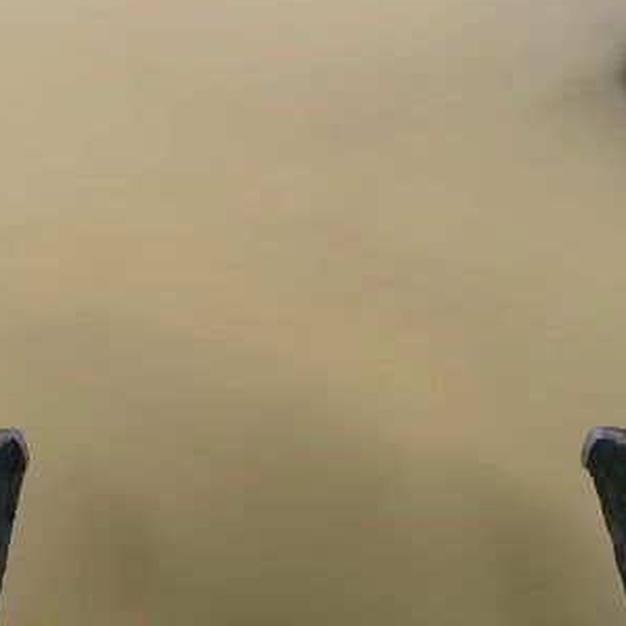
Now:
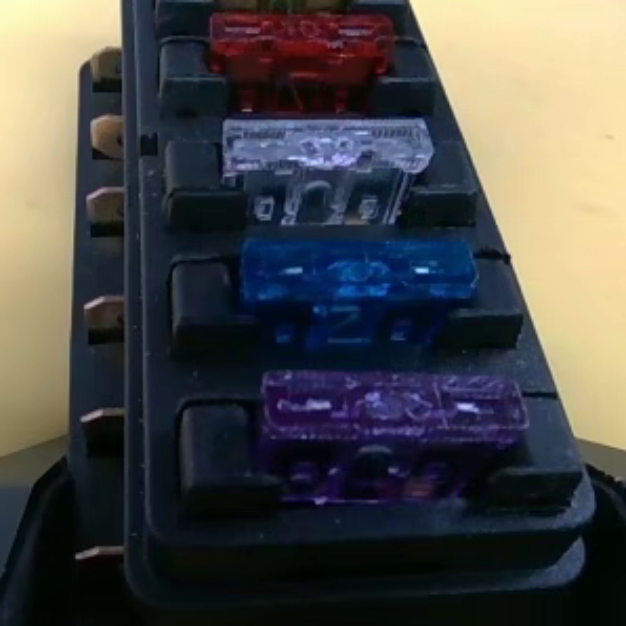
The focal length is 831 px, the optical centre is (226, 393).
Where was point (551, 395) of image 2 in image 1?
out of view
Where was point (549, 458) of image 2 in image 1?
out of view
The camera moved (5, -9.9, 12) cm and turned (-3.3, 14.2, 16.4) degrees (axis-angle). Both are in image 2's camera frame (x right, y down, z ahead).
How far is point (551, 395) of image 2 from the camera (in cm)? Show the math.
Match in image 1: out of view, so can't triangulate
Depth ≈ 7.6 cm
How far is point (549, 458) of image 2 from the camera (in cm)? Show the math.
Match in image 1: out of view, so can't triangulate
Depth ≈ 6.8 cm
